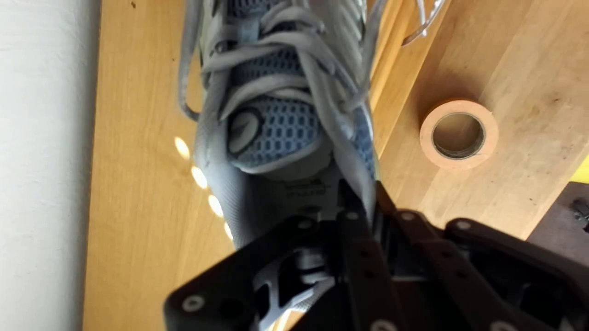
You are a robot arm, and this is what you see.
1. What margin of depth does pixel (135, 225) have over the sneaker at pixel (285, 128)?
0.198 m
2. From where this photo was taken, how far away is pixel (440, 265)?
0.093 m
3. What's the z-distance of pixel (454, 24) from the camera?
0.553 m
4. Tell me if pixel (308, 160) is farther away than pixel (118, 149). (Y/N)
N
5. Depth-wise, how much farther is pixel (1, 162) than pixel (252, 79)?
0.152 m
